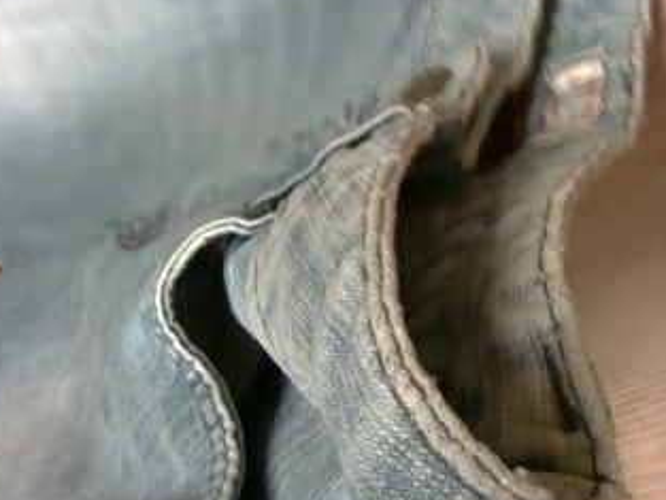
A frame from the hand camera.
| which farther pixel (603, 130) or pixel (171, 26) | Pixel (171, 26). |
| which farther pixel (311, 58) or pixel (662, 7) | Pixel (311, 58). |
| which farther pixel (77, 15) or pixel (537, 20) | Pixel (77, 15). |
